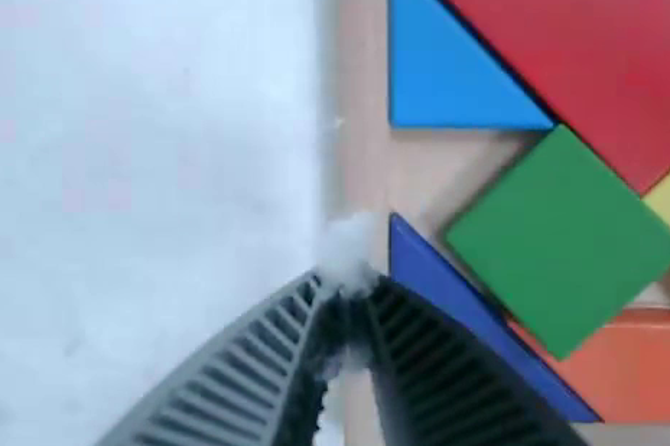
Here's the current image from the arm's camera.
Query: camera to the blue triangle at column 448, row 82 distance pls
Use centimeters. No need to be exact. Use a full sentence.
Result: The z-distance from the camera to the blue triangle at column 448, row 82 is 14 cm.
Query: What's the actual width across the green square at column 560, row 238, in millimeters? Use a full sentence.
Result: The width across the green square at column 560, row 238 works out to 38 mm.
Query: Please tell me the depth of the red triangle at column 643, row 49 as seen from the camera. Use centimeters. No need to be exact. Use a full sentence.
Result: In this image, the depth of the red triangle at column 643, row 49 is roughly 13 cm.
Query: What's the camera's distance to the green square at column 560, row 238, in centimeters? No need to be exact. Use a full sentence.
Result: The distance from the camera to the green square at column 560, row 238 is 14 cm.
